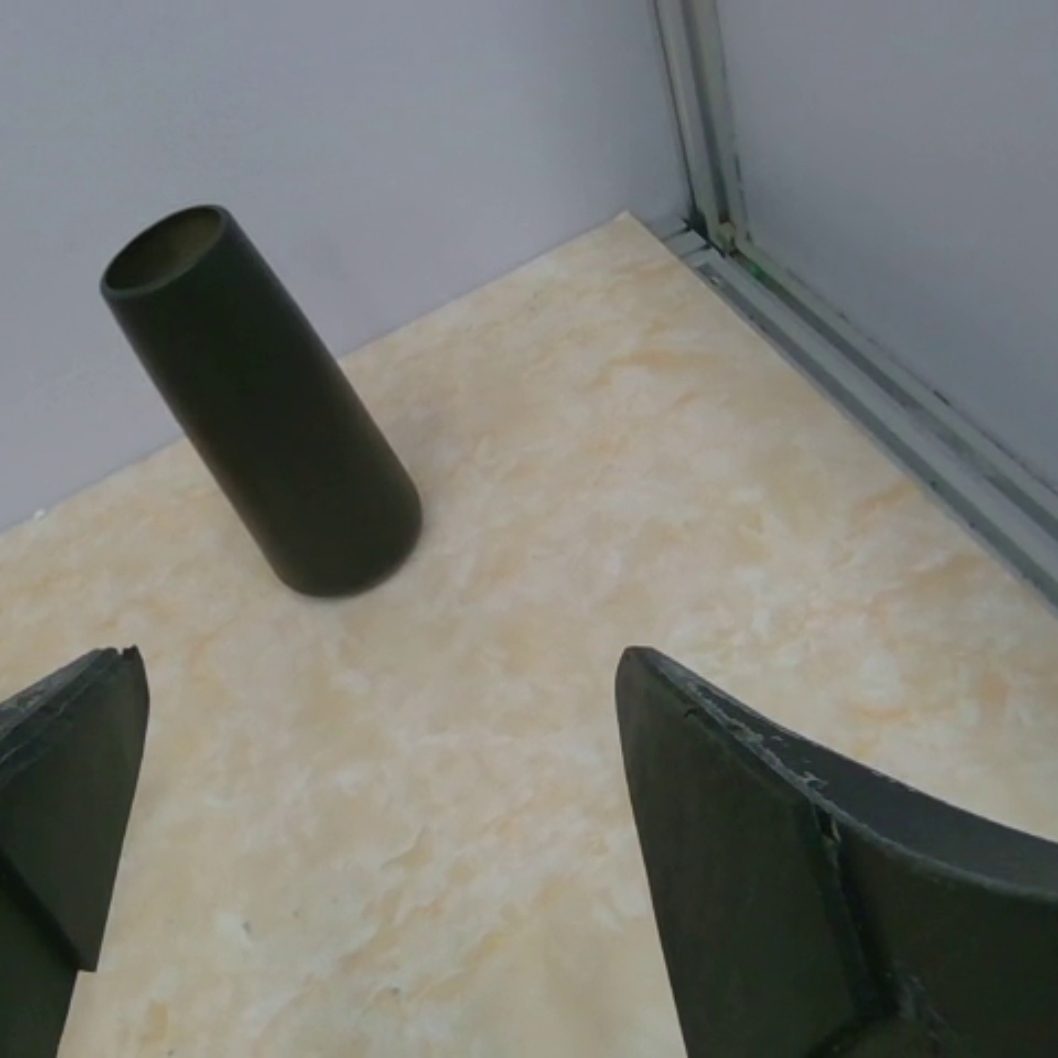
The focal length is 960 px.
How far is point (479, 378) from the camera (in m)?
0.64
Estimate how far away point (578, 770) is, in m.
0.43
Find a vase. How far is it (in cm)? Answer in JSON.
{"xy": [289, 441], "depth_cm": 47.9}
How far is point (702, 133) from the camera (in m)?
0.65
